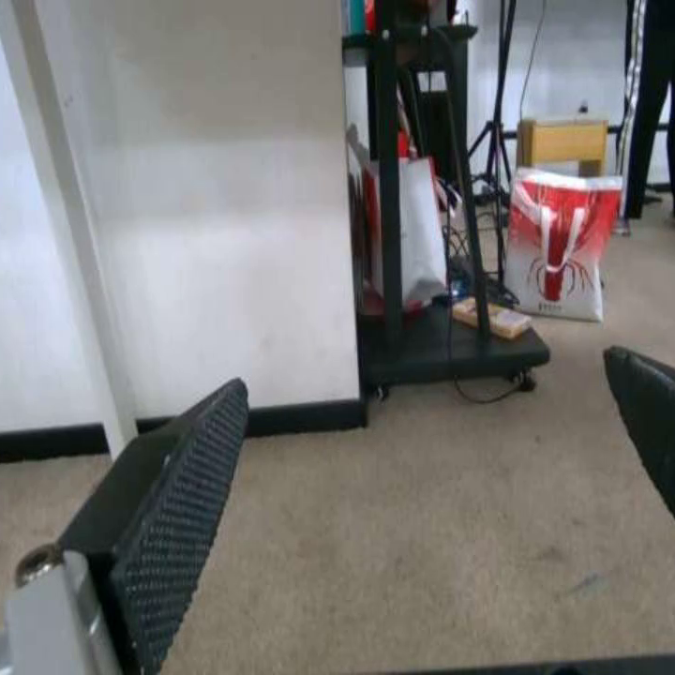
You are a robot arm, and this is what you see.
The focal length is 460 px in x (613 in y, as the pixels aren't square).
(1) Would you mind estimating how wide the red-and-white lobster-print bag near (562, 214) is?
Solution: About 0.255m, judging by the image.
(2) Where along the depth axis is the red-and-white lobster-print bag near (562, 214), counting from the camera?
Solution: Its depth is about 1.289m.
